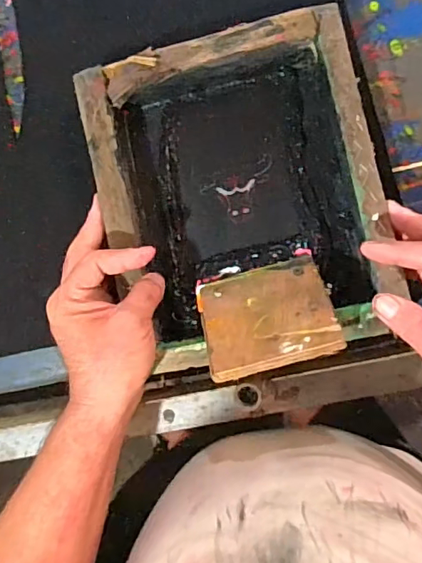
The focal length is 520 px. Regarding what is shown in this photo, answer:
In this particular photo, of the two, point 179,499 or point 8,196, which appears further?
point 8,196

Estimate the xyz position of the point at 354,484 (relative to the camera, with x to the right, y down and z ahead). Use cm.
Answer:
(10.0, 14.2, 37.3)

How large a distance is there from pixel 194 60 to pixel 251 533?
1.182 feet

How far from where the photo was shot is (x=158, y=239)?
0.467 meters

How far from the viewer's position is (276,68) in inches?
17.86

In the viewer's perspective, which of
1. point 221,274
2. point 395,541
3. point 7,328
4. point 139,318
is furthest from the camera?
point 7,328

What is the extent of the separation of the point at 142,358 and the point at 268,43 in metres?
0.274

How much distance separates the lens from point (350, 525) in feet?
1.120

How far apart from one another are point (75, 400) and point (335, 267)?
243mm

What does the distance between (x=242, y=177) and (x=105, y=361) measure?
0.674 ft

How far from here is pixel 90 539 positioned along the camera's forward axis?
1.313ft

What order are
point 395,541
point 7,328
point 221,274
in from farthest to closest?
point 7,328 → point 221,274 → point 395,541

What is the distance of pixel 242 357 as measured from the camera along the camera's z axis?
39.2 centimetres

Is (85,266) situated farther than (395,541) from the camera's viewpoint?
Yes

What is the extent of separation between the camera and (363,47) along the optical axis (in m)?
0.460

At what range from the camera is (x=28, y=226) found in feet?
1.817

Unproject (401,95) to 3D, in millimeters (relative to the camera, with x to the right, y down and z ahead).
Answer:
(167, -164, 457)

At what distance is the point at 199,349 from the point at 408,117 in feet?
0.892

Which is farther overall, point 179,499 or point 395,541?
point 179,499

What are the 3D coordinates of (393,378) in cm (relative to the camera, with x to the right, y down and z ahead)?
(15.8, 8.3, 46.0)

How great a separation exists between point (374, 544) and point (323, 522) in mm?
32

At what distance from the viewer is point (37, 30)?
50.0cm

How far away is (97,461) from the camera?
0.391 meters
